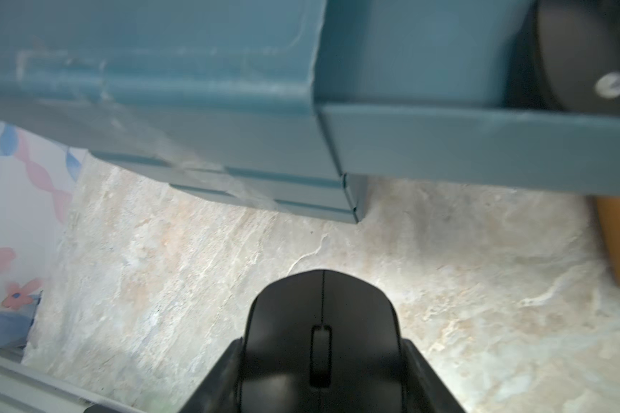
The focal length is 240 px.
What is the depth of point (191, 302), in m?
0.314
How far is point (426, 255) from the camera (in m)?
0.268
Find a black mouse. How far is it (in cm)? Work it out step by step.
Location: (321, 378)
Endpoints: (243, 350), (401, 350)
Size in the image = 401 − 243 = 158 px
Physical size ≈ 5.1 cm
Depth = focal length × physical size / size in the image = 240 × 5.1 / 158 = 7.7 cm
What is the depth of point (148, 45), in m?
0.091
